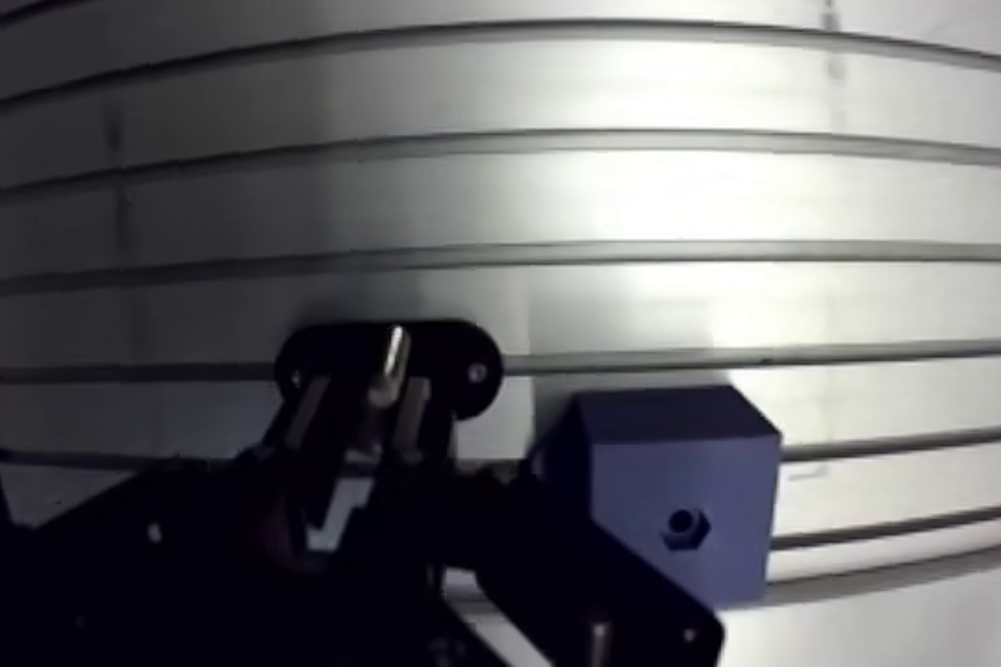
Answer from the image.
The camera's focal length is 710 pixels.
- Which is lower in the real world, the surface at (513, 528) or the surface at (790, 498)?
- The surface at (790, 498).
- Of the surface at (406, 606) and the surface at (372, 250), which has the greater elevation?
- The surface at (406, 606).
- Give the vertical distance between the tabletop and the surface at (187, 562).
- Approx. 241 mm.
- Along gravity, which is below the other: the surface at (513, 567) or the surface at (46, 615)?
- The surface at (513, 567).
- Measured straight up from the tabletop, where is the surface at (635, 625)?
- Approx. 243 mm.
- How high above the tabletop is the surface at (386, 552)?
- Approx. 239 mm.
